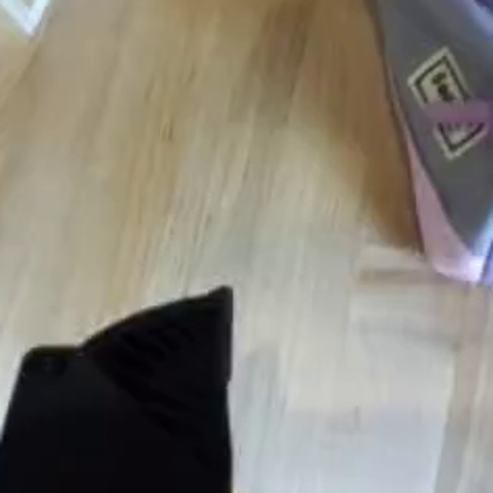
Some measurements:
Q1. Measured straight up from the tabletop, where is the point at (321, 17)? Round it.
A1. 0.00 m

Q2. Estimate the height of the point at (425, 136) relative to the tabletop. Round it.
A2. 0.04 m

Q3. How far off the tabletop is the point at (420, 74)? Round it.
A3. 0.05 m

